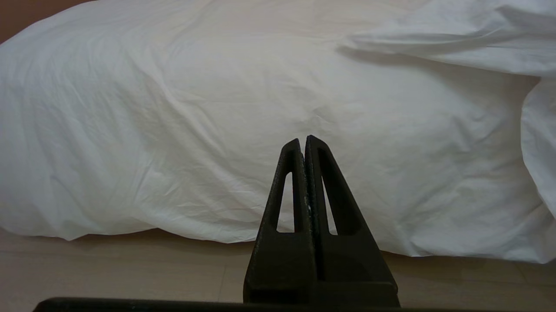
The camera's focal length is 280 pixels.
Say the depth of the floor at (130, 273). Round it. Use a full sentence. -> From where the picture was taken, the floor at (130, 273) is about 79 centimeters away.
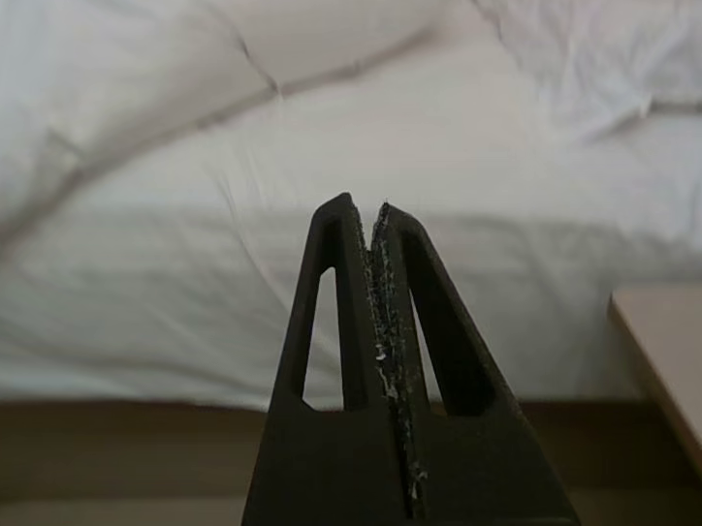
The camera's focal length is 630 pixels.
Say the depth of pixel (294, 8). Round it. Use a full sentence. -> From where the picture was taken, pixel (294, 8) is about 68 centimeters away.
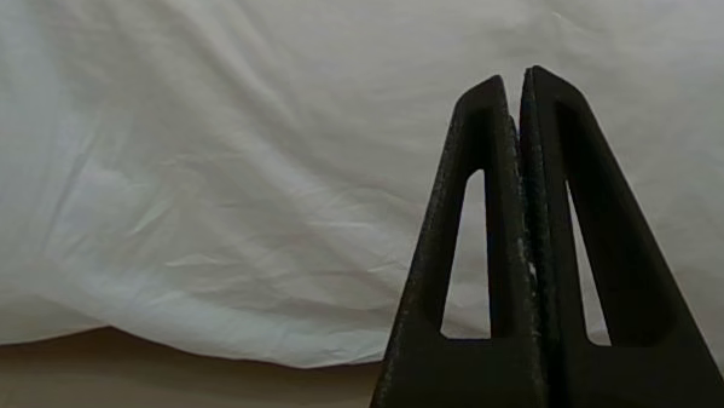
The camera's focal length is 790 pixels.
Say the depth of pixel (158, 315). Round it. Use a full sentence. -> From where the picture was taken, pixel (158, 315) is about 67 centimeters away.
